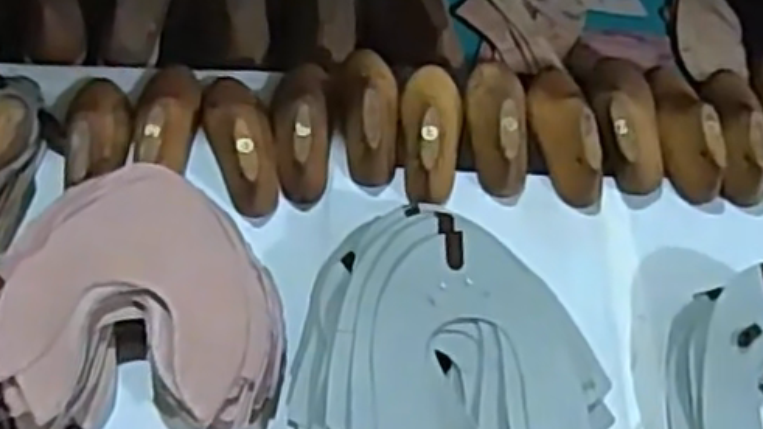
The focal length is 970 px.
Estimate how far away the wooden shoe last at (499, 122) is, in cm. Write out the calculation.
Opposite edges: (492, 61), (500, 199)
Physical size ≈ 11.7 cm
Size in the image = √((500 − 492)² + (199 − 61)²) = 138 px
Distance = focal length × physical size ÷ size in the image = 970 × 11.7 ÷ 138 = 82.2 cm
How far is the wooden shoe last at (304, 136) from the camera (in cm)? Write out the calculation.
Opposite edges: (299, 65), (304, 209)
Physical size ≈ 11.9 cm
Size in the image = √((304 − 299)² + (209 − 65)²) = 144 px
Distance = focal length × physical size ÷ size in the image = 970 × 11.9 ÷ 144 = 80.2 cm
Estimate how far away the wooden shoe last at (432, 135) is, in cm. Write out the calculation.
Opposite edges: (431, 65), (431, 204)
Physical size ≈ 11.5 cm
Size in the image = 204 − 65 = 139 px
Distance = focal length × physical size ÷ size in the image = 970 × 11.5 ÷ 139 = 80.3 cm
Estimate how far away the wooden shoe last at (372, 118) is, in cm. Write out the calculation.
Opposite edges: (368, 49), (368, 187)
Physical size ≈ 11.6 cm
Size in the image = 187 − 49 = 138 px
Distance = focal length × physical size ÷ size in the image = 970 × 11.6 ÷ 138 = 81.5 cm
